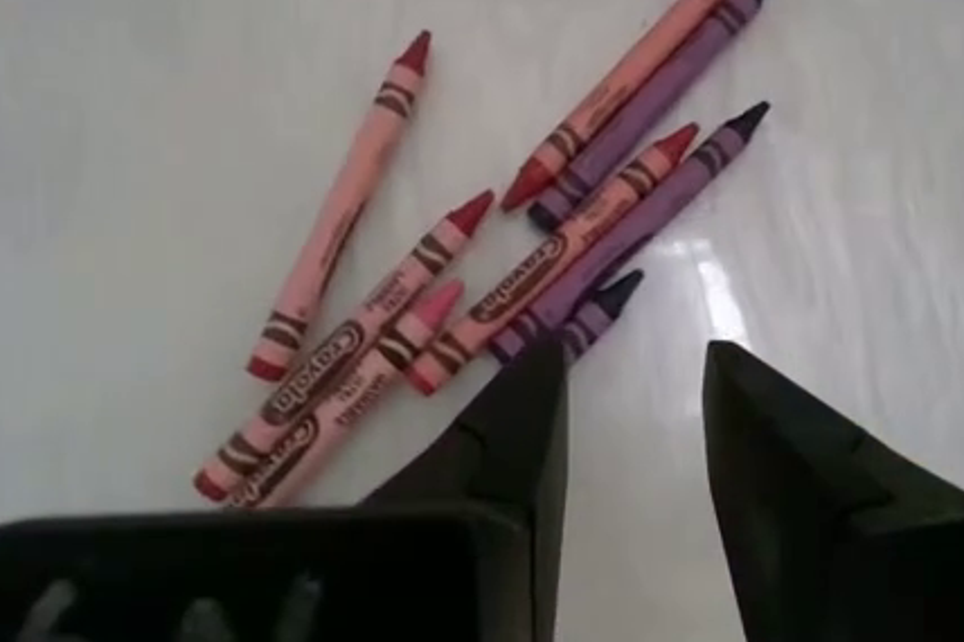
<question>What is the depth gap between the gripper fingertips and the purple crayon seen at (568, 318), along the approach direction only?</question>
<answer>0.059m or so.</answer>
